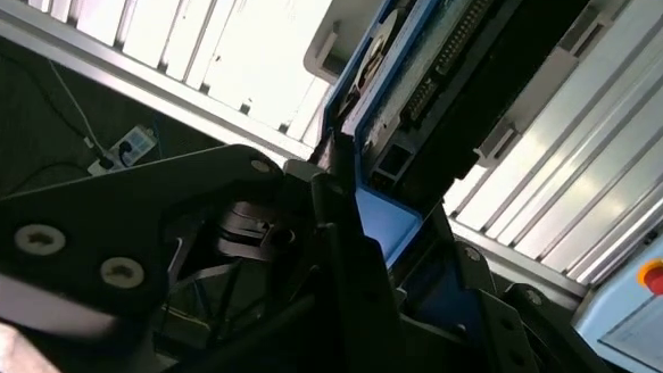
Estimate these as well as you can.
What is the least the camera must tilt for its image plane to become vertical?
Approx. 62 deg.
